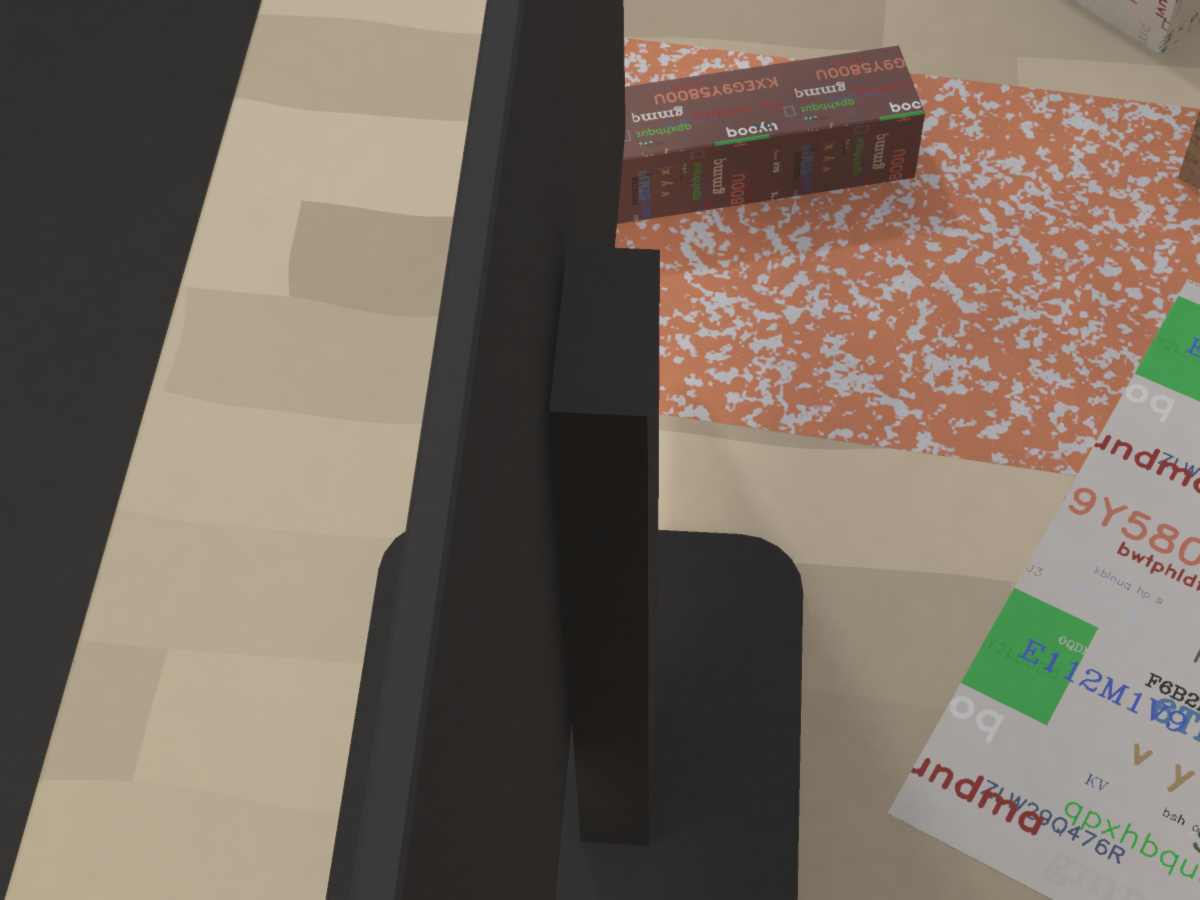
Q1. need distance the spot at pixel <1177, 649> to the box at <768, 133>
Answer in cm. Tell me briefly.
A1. Close to 28.4 cm.

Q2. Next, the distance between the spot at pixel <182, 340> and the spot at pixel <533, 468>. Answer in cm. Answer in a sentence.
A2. They're about 42.8 cm apart.

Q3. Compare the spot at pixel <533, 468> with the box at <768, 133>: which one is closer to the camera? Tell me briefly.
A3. The spot at pixel <533, 468>, by the look of it.

